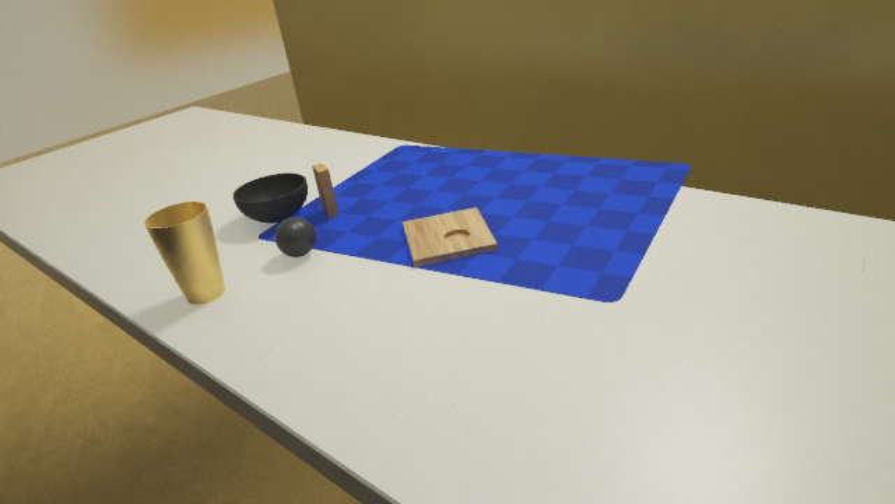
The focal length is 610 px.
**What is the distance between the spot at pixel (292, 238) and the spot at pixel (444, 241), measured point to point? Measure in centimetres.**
around 15.9 cm

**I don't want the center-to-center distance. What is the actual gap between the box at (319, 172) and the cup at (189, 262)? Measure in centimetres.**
around 15.4 cm

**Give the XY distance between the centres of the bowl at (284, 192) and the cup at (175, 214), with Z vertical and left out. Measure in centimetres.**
around 17.7 cm

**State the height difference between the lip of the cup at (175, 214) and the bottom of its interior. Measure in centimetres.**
around 8.7 cm

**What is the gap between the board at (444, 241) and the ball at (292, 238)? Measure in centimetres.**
around 9.6 cm

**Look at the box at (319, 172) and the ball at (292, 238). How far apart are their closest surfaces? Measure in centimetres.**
around 6.7 cm

